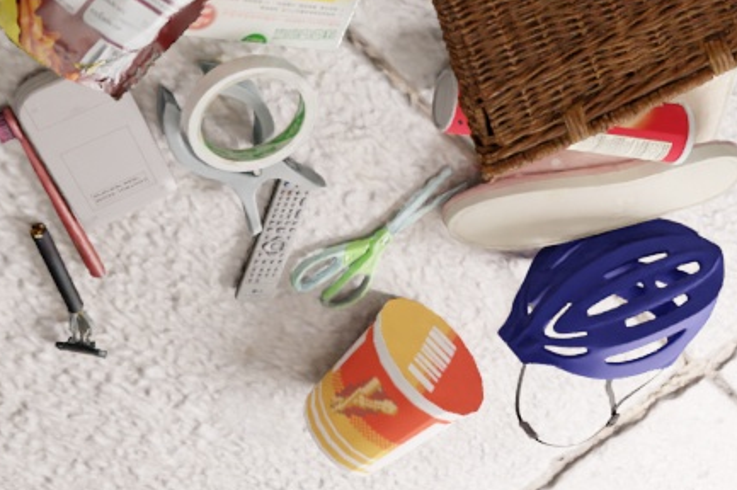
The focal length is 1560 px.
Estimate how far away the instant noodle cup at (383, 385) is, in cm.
139.9
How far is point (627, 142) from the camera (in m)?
1.244
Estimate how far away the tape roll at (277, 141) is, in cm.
112.4
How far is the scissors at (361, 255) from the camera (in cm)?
133.8
